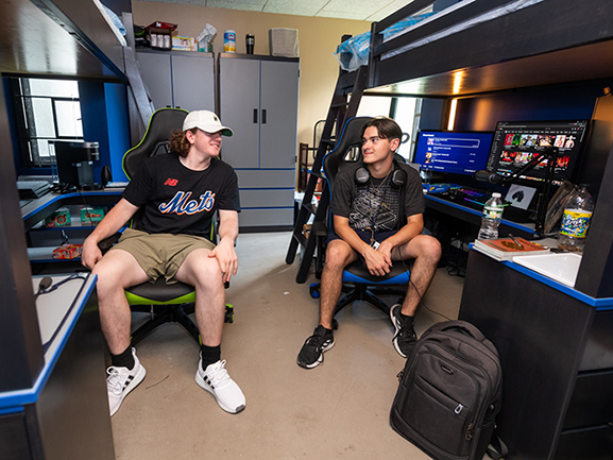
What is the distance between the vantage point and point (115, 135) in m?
3.08

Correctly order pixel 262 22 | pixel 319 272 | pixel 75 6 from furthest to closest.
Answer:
pixel 262 22 → pixel 319 272 → pixel 75 6

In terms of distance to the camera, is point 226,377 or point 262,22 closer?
point 226,377

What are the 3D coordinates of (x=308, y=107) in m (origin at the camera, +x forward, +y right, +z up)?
(5.67, 0.01, 1.90)

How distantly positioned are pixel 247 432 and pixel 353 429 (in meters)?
0.44

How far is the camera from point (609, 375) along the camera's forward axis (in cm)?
125

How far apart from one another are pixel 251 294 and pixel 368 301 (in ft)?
2.71

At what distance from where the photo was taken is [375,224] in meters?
2.29

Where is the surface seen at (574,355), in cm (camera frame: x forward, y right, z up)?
(119, 79, -38)

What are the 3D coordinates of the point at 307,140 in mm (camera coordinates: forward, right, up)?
(5824, -10, 1429)

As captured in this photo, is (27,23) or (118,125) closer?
(27,23)

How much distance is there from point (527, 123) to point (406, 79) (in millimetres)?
905

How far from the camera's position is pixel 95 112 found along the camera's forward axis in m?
3.02

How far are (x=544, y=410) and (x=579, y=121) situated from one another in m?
1.69

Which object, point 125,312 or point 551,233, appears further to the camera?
point 551,233

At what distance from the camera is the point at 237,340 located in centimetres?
204

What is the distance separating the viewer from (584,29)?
4.10ft

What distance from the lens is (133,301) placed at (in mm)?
1567

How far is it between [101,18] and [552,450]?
2.60 metres

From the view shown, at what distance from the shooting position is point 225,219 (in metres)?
1.94

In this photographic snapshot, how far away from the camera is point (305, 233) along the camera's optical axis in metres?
3.06

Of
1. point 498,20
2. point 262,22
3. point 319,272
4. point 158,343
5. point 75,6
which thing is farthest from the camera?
point 262,22

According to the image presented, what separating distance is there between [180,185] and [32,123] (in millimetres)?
3408
